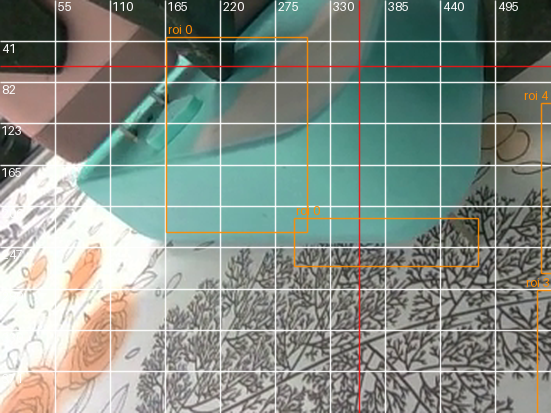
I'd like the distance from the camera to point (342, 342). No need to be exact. 137 millimeters
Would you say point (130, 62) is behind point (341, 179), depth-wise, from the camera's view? yes
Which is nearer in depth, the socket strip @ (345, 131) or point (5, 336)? the socket strip @ (345, 131)
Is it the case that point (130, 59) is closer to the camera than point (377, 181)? no
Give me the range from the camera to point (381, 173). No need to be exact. 107 millimeters
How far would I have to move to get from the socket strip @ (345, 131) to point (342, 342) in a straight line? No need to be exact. 55 millimeters
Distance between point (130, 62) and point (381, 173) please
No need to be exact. 78 millimeters
